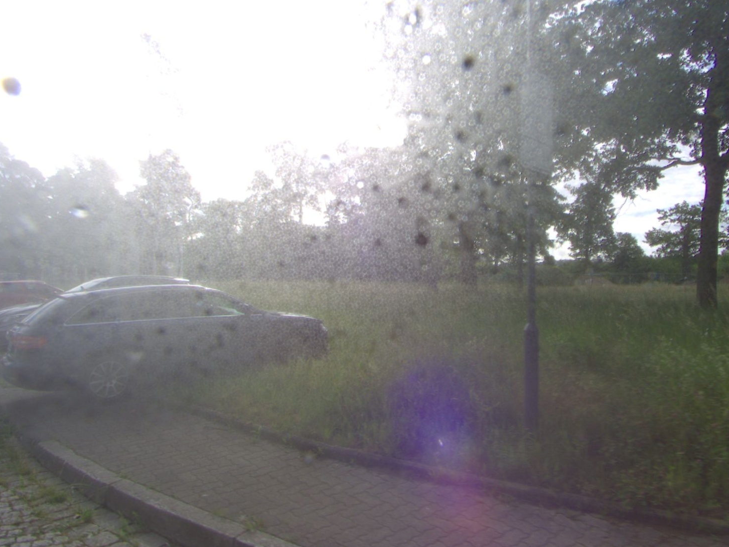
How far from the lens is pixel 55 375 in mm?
5917

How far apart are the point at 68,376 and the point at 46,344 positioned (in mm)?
431

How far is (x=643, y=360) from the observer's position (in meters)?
4.69

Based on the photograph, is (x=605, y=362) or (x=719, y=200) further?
(x=719, y=200)

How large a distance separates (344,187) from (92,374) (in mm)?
66932

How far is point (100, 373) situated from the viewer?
620cm

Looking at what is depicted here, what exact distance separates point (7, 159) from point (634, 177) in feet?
204

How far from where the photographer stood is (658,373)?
4356 millimetres

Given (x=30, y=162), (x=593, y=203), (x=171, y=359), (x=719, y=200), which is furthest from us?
(x=30, y=162)

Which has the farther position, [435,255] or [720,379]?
[435,255]

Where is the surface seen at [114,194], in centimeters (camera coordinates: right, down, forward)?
(-3571, -1091, 7164)

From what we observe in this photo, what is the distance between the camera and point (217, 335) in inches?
278

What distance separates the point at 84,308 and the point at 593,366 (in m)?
5.93

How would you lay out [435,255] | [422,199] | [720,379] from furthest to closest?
[435,255]
[422,199]
[720,379]

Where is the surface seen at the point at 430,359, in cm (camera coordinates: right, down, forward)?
(75, 94, 549)

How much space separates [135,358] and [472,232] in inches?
999

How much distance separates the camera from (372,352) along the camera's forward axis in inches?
248

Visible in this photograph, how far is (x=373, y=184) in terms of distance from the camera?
63676 mm

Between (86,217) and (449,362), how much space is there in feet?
202

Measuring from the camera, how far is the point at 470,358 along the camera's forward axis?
546cm

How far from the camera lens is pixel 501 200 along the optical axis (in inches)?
1452

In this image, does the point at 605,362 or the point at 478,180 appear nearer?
the point at 605,362

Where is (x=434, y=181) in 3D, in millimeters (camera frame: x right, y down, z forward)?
(4118, -5164, 28492)
